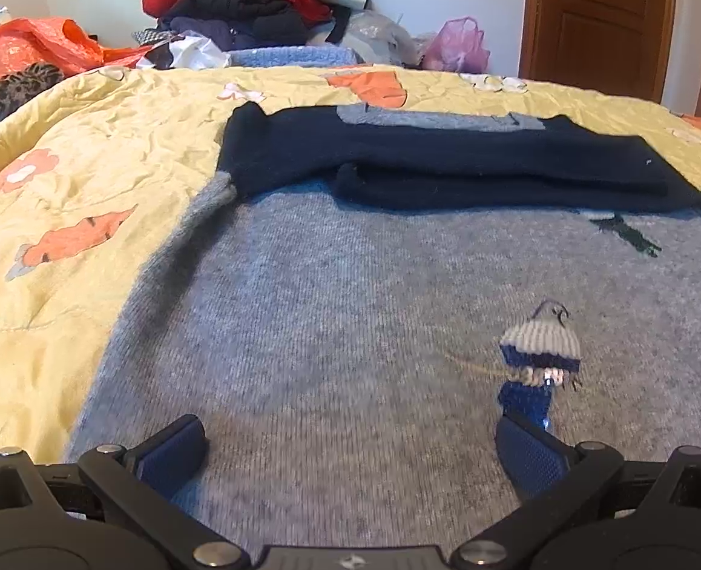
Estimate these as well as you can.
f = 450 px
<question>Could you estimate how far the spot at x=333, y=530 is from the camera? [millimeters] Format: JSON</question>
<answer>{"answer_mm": 113}</answer>
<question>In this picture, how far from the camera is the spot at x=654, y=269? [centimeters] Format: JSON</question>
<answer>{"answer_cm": 21.7}</answer>
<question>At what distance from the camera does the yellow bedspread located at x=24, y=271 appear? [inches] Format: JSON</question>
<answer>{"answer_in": 8.5}</answer>
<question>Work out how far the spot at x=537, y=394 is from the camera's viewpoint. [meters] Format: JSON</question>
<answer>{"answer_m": 0.152}</answer>
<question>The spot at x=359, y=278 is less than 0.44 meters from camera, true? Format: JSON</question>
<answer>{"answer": true}</answer>
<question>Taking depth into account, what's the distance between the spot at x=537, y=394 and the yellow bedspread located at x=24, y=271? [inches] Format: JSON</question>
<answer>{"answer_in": 10.7}</answer>
